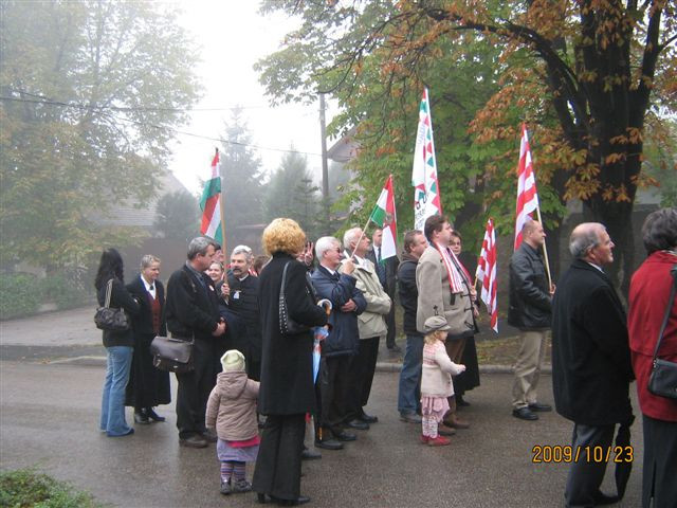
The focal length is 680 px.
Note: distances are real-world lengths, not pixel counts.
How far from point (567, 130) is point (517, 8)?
179 inches

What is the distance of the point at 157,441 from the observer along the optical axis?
6824mm

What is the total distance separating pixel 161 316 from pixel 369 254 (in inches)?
154

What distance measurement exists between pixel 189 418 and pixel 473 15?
6883 mm

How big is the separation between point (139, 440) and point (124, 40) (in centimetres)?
2840

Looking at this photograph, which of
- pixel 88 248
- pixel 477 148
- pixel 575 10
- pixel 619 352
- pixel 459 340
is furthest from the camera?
pixel 88 248

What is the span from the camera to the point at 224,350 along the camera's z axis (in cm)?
684

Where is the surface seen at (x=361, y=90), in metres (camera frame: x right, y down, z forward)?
(0.45, -3.21, 13.34)

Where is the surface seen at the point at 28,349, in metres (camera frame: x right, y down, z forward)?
(-7.25, 2.24, 15.84)

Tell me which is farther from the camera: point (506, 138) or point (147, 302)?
point (506, 138)

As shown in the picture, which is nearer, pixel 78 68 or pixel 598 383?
pixel 598 383

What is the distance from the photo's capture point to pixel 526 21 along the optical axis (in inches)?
394

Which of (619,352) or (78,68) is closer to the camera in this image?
(619,352)

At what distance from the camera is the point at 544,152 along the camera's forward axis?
10156 millimetres

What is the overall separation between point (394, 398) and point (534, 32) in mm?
5692

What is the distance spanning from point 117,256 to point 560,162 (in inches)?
260

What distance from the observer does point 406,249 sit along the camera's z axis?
23.9ft

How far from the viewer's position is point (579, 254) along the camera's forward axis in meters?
4.51

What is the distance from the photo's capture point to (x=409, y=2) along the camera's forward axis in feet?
33.3

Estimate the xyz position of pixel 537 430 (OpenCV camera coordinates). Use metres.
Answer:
(1.91, 1.68, 6.49)

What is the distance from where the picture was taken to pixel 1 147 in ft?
85.0

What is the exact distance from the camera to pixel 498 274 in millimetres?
18234

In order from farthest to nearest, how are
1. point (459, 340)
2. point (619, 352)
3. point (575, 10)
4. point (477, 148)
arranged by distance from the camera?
point (477, 148), point (575, 10), point (459, 340), point (619, 352)
